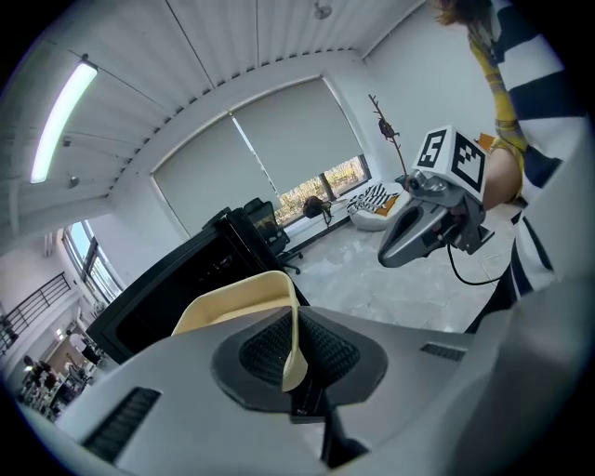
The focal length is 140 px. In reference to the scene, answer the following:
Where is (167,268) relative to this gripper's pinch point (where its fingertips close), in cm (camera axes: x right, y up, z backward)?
(-22.3, 0.4, -7.7)

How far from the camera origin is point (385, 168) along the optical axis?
2229mm

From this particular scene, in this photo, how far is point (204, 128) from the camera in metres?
1.615

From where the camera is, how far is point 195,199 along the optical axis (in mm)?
1924

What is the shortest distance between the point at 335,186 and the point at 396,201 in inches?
45.10

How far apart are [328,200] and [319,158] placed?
75.3 centimetres

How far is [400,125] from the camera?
60.43 inches

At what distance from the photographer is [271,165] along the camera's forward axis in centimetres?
203.6

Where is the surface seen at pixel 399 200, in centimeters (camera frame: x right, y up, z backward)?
(143.8, 53.5, -165.9)

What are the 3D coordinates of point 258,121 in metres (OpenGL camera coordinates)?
(-0.567, 1.829, -1.775)

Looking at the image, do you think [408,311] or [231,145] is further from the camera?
[231,145]

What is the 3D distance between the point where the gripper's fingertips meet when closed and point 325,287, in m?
1.380

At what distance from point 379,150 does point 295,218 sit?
2.000m

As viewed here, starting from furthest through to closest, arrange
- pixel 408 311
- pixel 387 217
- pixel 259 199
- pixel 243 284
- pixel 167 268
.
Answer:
pixel 259 199 > pixel 387 217 > pixel 408 311 > pixel 167 268 > pixel 243 284

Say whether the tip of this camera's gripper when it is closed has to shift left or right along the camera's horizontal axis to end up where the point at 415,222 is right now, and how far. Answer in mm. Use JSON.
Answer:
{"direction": "right", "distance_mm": 144}

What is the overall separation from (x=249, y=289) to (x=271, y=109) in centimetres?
266.4

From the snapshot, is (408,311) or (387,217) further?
(387,217)

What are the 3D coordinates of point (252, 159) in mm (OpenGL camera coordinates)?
(-662, 1224, -1947)

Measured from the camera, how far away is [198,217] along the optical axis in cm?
200.9

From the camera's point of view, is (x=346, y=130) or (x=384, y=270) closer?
(x=384, y=270)

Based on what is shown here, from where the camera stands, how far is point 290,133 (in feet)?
6.333

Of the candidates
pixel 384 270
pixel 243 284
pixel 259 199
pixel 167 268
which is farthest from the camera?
pixel 259 199

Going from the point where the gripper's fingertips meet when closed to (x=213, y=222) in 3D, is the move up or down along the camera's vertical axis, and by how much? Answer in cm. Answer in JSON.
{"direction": "up", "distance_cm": 9.2}

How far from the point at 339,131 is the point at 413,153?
1299mm

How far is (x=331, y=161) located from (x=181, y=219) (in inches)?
106.81

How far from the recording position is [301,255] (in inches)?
83.74

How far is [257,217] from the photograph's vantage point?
1.991 m
